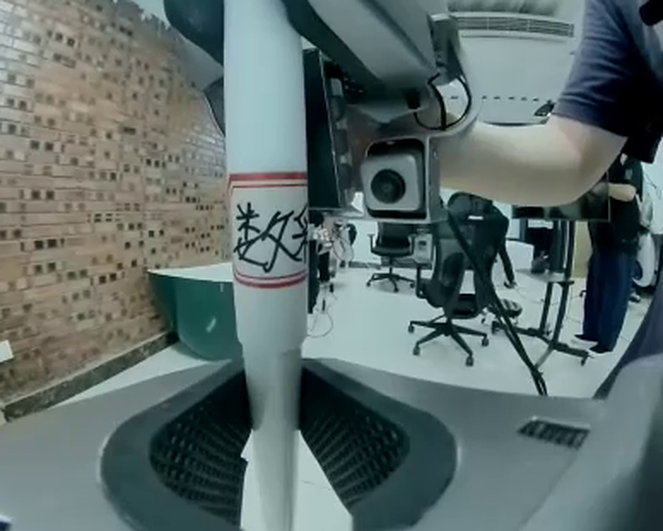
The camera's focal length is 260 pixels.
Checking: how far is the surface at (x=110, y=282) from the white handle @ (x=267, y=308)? about 1.64 m
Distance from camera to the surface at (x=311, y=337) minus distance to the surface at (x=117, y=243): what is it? about 0.94 m
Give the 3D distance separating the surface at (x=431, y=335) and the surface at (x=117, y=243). about 2.25 m
